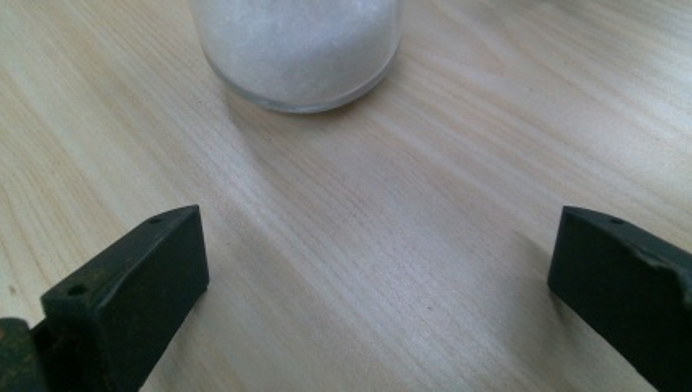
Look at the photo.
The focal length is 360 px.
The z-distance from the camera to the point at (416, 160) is 0.173 m.
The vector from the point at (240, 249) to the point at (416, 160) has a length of 0.092 m.
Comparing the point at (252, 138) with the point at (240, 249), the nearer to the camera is the point at (240, 249).
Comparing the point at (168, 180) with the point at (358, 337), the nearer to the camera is the point at (358, 337).
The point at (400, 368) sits 0.134 m from the camera.
